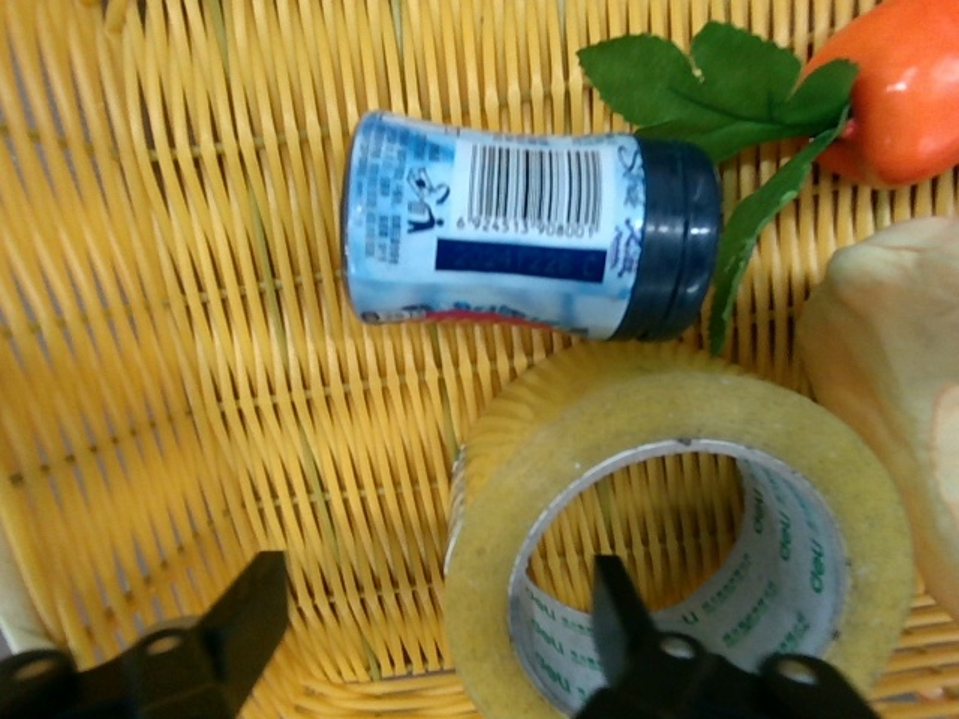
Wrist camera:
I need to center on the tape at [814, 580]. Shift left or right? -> Pretty sure it's right.
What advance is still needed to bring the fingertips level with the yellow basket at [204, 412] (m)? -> Roughly 0.021 metres ahead of the tips.
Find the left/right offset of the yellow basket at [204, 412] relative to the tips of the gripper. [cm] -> It's 7.6 centimetres left.
